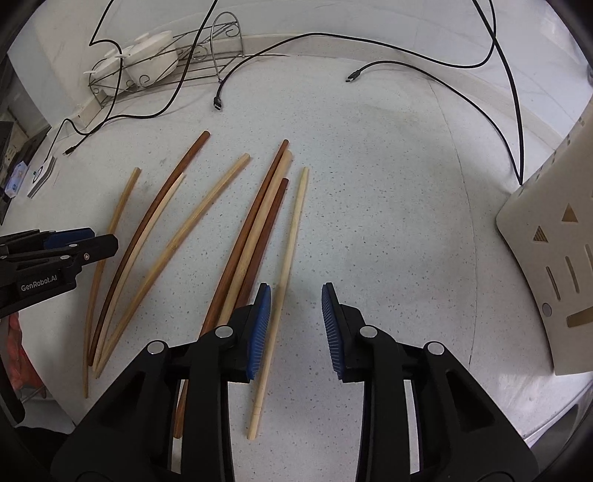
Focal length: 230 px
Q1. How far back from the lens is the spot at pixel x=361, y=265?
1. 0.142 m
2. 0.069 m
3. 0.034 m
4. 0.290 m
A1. 1

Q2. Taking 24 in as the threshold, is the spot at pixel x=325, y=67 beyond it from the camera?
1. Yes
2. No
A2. 2

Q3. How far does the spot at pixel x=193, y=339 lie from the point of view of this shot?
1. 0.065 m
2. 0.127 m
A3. 2

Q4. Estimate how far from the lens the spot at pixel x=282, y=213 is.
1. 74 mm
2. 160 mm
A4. 2

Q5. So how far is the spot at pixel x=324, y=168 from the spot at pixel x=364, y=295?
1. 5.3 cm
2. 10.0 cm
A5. 2

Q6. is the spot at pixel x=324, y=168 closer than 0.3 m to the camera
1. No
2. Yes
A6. 2

